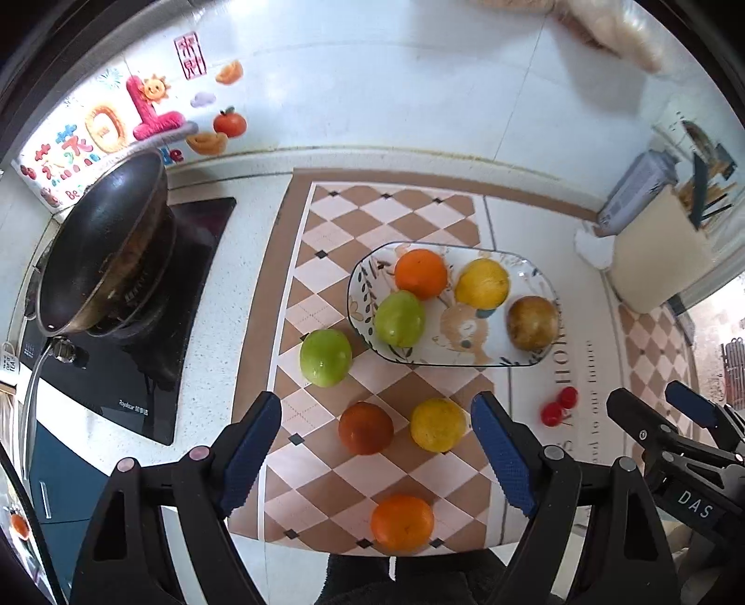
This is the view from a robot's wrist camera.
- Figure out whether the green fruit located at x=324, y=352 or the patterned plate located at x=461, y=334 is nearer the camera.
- the green fruit
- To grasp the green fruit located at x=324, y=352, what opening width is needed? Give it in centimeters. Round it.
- 5 centimeters
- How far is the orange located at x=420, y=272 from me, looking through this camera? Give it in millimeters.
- 310 millimeters
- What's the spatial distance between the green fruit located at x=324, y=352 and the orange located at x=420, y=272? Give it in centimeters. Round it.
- 13 centimeters
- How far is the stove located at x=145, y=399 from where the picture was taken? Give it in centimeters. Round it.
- 29 centimeters
